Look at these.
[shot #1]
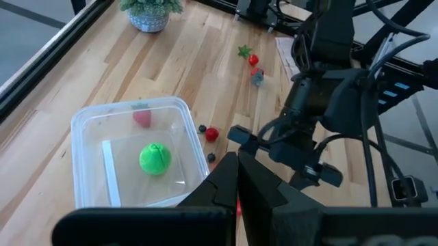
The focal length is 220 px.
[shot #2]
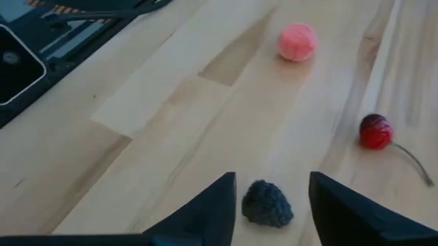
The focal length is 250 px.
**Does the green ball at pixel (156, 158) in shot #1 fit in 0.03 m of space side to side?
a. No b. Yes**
a.

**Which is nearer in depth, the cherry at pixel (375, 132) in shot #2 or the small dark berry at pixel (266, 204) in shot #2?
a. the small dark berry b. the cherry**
a.

